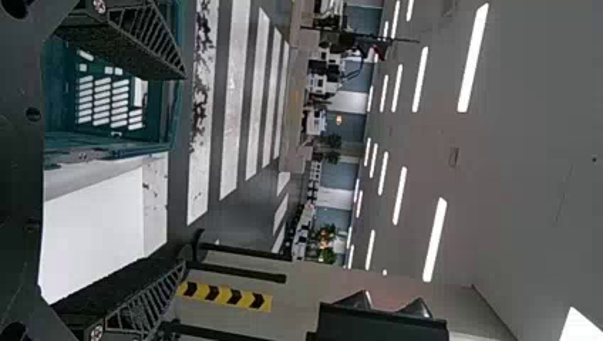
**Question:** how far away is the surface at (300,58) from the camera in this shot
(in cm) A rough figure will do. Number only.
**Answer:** 714

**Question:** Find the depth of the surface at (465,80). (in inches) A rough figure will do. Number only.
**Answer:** 154

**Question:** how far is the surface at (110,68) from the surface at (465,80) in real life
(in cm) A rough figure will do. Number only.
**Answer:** 431

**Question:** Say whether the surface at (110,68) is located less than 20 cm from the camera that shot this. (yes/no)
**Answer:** no

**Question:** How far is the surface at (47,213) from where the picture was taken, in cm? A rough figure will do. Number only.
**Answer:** 42

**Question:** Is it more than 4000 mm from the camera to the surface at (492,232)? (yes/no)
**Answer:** no

